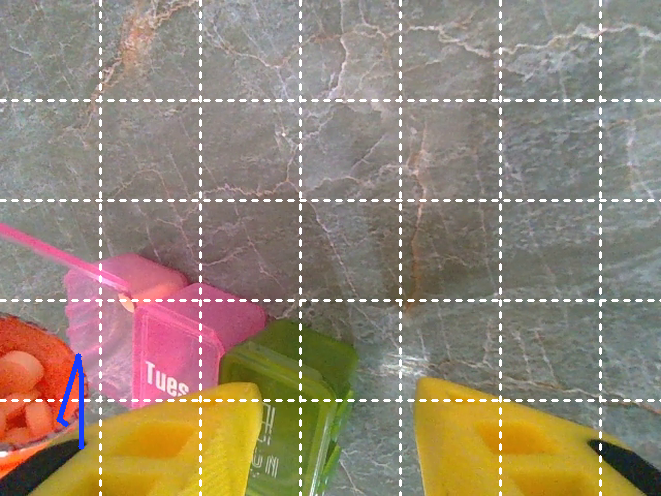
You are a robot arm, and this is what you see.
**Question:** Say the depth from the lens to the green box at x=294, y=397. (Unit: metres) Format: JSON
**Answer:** {"answer_m": 0.087}

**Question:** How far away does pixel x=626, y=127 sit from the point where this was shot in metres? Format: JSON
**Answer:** {"answer_m": 0.071}

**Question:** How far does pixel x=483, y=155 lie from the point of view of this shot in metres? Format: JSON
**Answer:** {"answer_m": 0.081}

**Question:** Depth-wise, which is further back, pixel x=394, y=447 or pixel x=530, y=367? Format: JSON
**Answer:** {"answer": "pixel x=394, y=447"}

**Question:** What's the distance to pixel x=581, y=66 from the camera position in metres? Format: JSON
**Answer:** {"answer_m": 0.071}

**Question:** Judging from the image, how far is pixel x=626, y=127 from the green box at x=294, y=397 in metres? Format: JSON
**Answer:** {"answer_m": 0.082}

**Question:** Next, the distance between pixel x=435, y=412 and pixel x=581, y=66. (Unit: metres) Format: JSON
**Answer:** {"answer_m": 0.069}

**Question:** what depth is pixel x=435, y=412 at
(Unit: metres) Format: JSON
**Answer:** {"answer_m": 0.077}

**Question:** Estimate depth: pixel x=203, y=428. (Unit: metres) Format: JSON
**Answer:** {"answer_m": 0.067}

